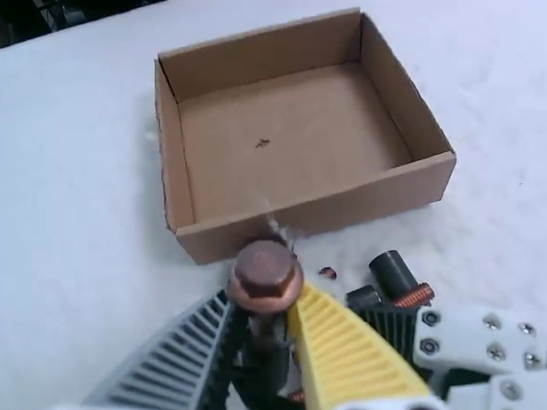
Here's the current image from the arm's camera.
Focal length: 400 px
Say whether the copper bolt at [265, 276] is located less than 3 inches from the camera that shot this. No.
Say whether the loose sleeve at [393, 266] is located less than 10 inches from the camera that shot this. Yes.
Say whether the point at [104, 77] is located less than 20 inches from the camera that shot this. Yes.
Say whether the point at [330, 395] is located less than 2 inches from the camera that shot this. No.
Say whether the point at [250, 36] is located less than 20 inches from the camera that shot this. Yes.
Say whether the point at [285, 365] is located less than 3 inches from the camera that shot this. No.
